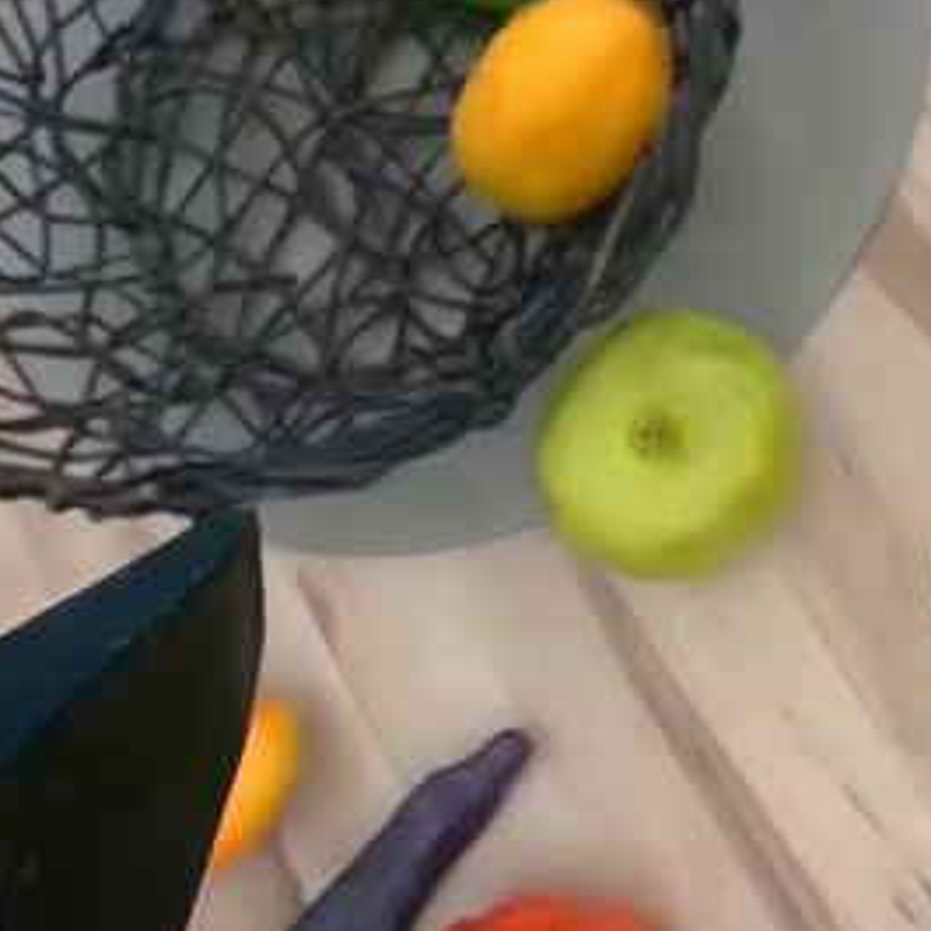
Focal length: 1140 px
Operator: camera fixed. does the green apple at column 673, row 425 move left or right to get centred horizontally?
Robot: left
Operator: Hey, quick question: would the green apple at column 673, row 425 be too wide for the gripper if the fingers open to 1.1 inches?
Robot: yes
